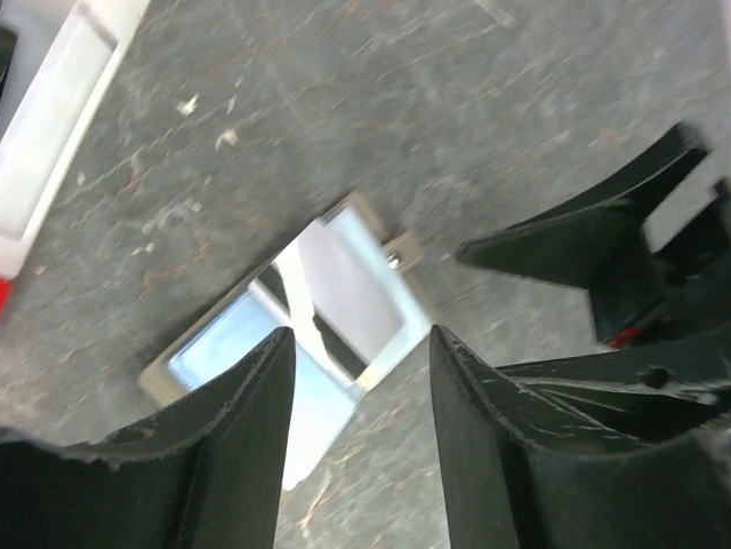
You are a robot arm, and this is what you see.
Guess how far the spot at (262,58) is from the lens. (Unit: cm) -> 27.3
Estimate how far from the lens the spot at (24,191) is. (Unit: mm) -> 188
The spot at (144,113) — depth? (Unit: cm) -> 24.3
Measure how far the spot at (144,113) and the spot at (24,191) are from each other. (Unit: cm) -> 7.6
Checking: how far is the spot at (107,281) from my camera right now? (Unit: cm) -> 23.5
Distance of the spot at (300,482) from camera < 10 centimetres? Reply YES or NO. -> NO.
